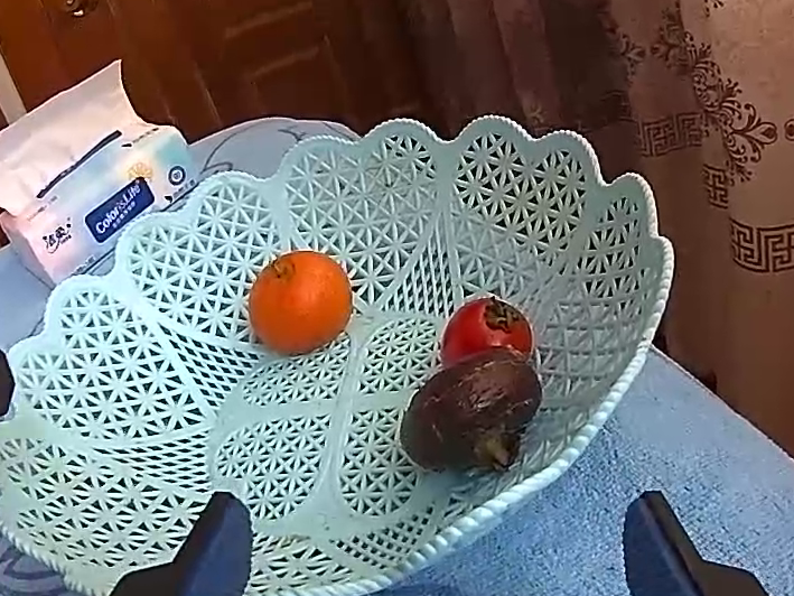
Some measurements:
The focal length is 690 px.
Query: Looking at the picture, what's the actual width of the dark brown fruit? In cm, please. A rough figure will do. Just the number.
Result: 3
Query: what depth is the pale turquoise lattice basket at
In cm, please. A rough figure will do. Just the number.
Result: 24
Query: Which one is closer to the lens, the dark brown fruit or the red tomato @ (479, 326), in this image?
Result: dark brown fruit
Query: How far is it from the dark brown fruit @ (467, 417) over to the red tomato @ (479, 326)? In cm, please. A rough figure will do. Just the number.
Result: 4
